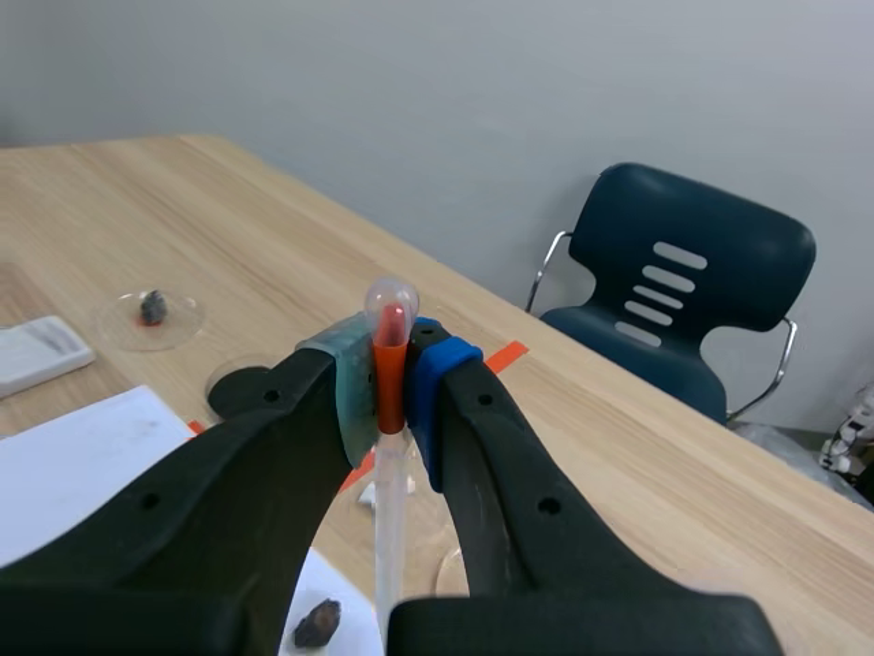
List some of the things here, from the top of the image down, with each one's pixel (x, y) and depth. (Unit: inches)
- dark blue chair: [672, 260]; 43.0 in
- clear petri dish: [120, 324]; 18.9 in
- orange tape strip: [512, 351]; 22.8 in
- clear petri dish: [260, 361]; 19.0 in
- white paper sheet: [56, 473]; 13.7 in
- clear petri dish: [451, 580]; 13.8 in
- dark brown rock: [320, 625]; 11.6 in

